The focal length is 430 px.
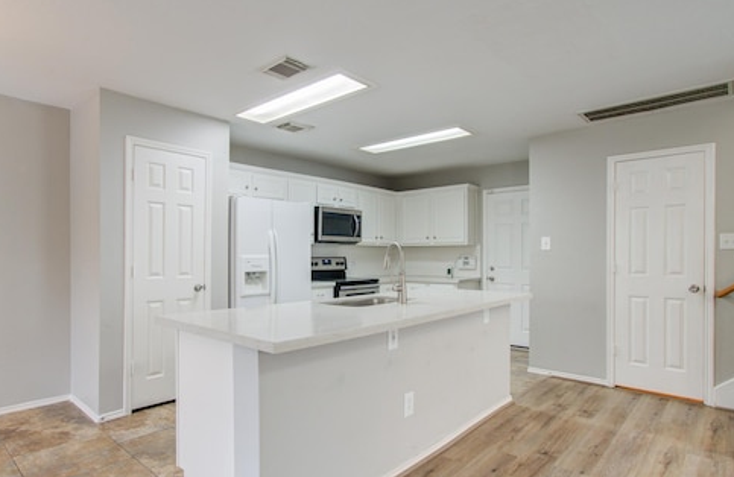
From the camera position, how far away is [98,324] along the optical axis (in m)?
2.94

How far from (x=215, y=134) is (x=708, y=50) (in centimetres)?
344

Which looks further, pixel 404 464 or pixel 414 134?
pixel 414 134

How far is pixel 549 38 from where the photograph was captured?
8.27ft

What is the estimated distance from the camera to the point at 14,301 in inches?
120

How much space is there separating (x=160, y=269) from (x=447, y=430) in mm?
2398

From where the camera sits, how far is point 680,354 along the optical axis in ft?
12.2

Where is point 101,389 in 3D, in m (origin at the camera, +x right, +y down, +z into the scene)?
(-1.91, 1.08, 2.89)

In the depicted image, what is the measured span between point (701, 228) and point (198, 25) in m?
3.96

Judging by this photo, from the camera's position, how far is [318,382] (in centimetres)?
182

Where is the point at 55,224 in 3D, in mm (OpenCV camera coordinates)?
(-2499, -115, 3274)

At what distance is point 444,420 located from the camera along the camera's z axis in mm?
2648

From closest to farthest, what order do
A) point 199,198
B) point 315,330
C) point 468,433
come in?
1. point 315,330
2. point 468,433
3. point 199,198

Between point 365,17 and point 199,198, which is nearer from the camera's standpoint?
point 365,17

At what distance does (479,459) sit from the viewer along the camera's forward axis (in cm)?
247

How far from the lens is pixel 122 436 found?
2631 mm

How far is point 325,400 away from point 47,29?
2391 mm

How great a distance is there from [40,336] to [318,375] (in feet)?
8.94

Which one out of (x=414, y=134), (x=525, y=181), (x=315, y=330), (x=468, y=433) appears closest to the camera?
(x=315, y=330)

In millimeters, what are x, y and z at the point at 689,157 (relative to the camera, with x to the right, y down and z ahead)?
(2585, -646, 3762)

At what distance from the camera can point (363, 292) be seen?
17.8ft

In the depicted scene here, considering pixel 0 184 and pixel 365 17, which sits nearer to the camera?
pixel 365 17

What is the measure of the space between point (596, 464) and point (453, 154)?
11.9ft
